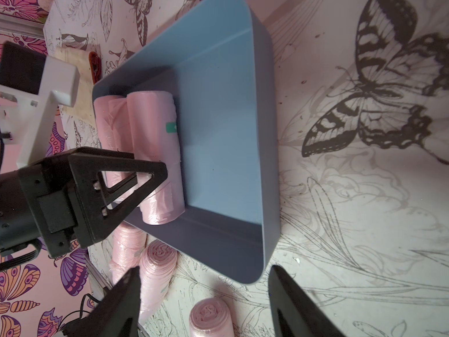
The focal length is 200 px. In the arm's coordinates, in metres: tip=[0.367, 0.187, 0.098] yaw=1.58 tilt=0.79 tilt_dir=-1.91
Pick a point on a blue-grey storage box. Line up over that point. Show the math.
Blue-grey storage box: at (208, 61)
Spot straight below the gripper: (277, 221)
Offset right in the picture ~ -0.077 m
Offset up in the picture ~ 0.121 m
Picture right, in the arm's axes = (cos(yaw), sin(yaw)) = (cos(1.58), sin(1.58)) = (-0.009, 1.000)
Picture up, in the arm's axes = (-sin(yaw), cos(yaw)) = (-1.000, -0.009)
Move = offset right * picture right + offset up * picture up = -0.077 * (-0.009, 1.000) + 0.121 * (-1.000, -0.009) = (-0.120, -0.078) m
Target = tip + move = (0.367, 0.187) + (-0.120, -0.078) = (0.247, 0.109) m
Length of the move = sqrt((-0.120)**2 + (-0.078)**2) = 0.143 m
Lined up to begin with (within 0.02 m)? 0.143 >= 0.02, so no
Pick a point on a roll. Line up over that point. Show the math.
Roll: at (152, 111)
Spot straight below the gripper: (277, 221)
Offset right in the picture ~ -0.123 m
Offset up in the picture ~ 0.079 m
Picture right, in the arm's axes = (cos(yaw), sin(yaw)) = (cos(1.58), sin(1.58)) = (-0.009, 1.000)
Picture up, in the arm's axes = (-sin(yaw), cos(yaw)) = (-1.000, -0.009)
Move = offset right * picture right + offset up * picture up = -0.123 * (-0.009, 1.000) + 0.079 * (-1.000, -0.009) = (-0.078, -0.124) m
Target = tip + move = (0.367, 0.187) + (-0.078, -0.124) = (0.289, 0.063) m
Length of the move = sqrt((-0.078)**2 + (-0.124)**2) = 0.146 m
Lined up to begin with (within 0.02 m)? 0.146 >= 0.02, so no
